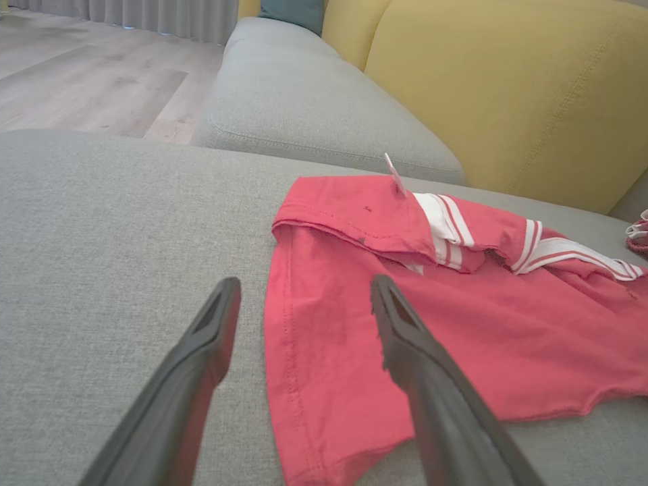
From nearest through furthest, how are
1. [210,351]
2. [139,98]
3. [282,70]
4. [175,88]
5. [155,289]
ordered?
[210,351] < [155,289] < [282,70] < [139,98] < [175,88]

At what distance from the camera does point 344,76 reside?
1.062 meters

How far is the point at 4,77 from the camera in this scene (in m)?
1.394

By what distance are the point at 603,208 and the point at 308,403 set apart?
860 millimetres

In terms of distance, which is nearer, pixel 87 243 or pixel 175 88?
pixel 87 243

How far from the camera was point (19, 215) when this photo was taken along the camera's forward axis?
229mm

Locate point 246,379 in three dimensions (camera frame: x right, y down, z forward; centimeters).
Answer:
(-4.3, 7.5, 17.5)

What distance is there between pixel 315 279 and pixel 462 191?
344mm

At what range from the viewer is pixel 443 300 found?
0.234 meters

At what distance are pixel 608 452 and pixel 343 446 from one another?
6.87 inches

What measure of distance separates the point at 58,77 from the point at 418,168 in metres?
1.845

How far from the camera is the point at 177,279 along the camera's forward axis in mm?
214

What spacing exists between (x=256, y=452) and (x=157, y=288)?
0.383 ft

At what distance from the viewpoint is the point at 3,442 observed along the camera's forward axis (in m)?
0.126

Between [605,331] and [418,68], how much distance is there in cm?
101.0

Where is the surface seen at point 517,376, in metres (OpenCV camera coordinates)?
(0.123, 0.085, 0.210)

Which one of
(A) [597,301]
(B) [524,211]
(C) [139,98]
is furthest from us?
(C) [139,98]

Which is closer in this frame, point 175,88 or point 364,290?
point 364,290

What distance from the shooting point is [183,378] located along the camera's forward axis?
0.068 meters

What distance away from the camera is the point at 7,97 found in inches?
48.56

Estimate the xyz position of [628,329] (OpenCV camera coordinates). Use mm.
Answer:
(245, 69, 268)

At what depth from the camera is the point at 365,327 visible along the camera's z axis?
218 mm

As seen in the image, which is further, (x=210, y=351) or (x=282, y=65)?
(x=282, y=65)
